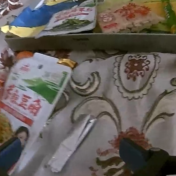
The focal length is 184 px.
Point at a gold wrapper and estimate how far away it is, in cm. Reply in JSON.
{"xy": [66, 62], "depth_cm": 26.0}
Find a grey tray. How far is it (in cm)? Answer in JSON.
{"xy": [105, 45], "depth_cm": 24.9}
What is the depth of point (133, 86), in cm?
20.1
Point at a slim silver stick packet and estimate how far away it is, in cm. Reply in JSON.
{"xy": [72, 146], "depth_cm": 19.3}
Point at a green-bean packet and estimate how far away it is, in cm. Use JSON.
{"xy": [72, 19], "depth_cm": 29.7}
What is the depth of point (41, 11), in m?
0.390
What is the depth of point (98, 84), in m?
0.223
